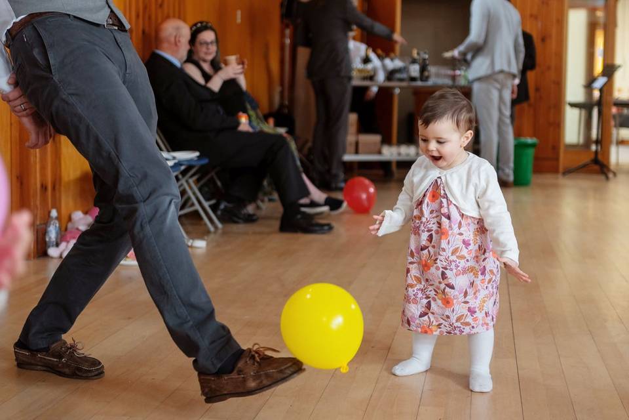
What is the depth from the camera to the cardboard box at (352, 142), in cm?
818.8
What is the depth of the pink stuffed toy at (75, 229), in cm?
421.9
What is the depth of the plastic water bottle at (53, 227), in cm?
412.1
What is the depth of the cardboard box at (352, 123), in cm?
820.3
